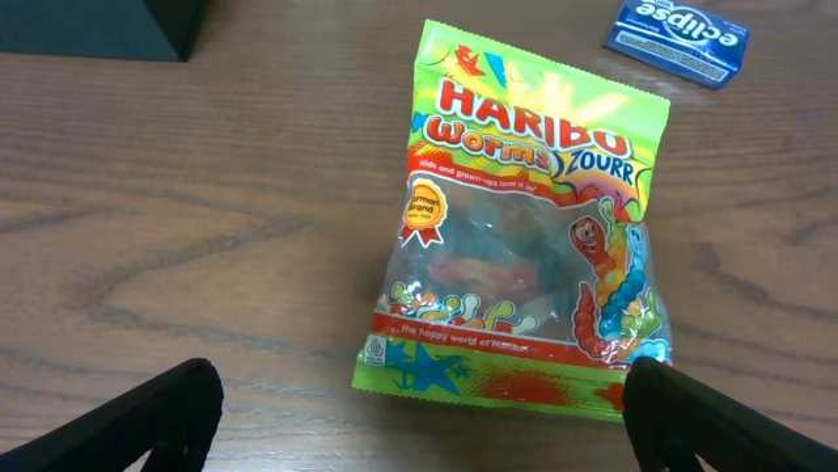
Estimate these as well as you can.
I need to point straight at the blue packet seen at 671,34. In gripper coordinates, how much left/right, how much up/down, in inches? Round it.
6 in to the right, 3 in up
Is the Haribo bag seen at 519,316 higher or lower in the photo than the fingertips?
higher
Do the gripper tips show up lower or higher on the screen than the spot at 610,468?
higher
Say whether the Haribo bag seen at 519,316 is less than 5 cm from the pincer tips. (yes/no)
no
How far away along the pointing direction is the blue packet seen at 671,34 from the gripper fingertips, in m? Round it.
0.21 m
